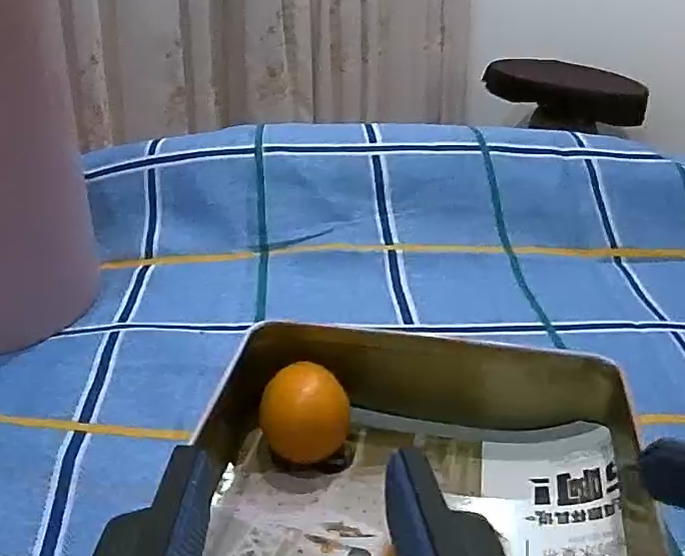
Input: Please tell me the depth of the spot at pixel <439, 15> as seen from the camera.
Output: Its depth is about 219.1 centimeters.
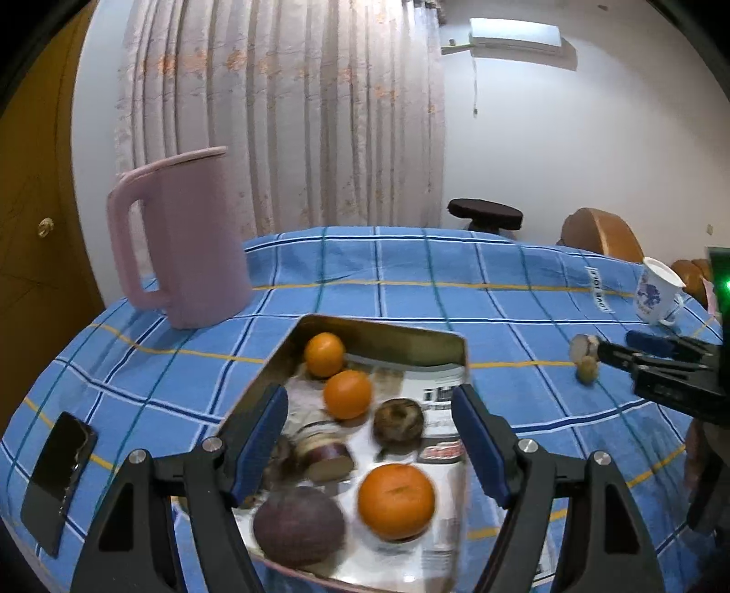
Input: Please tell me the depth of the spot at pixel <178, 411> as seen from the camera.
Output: Its depth is about 19.7 centimeters.
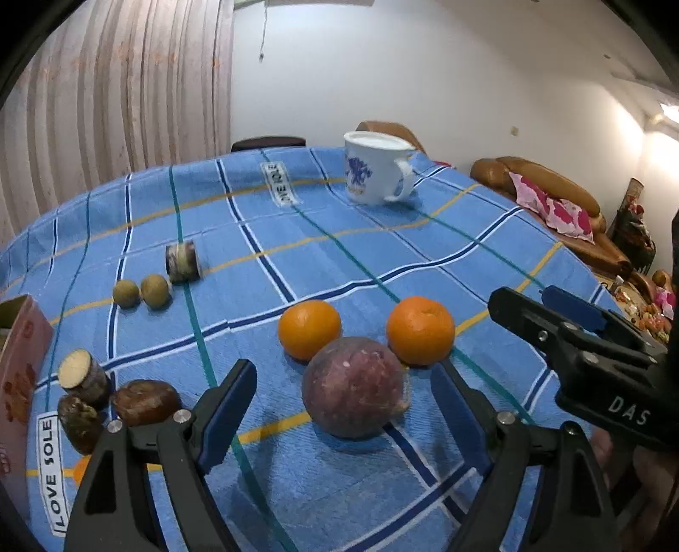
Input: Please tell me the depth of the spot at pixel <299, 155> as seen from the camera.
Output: Its depth is about 38.0 centimeters.
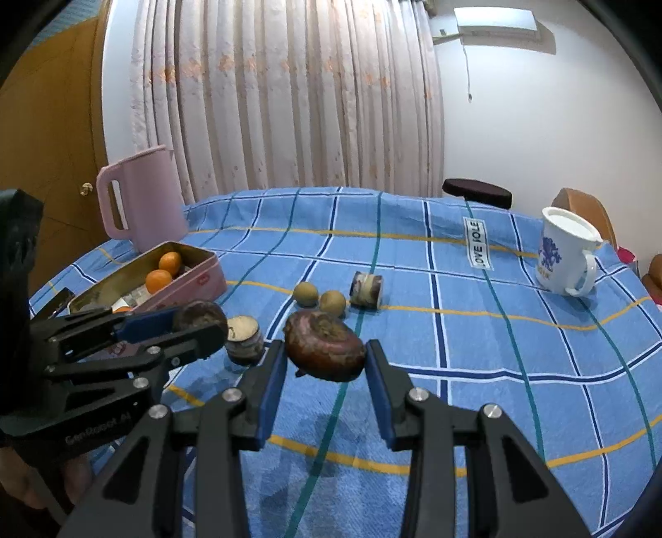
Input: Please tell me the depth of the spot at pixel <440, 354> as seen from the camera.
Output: Its depth is about 18.7 centimeters.
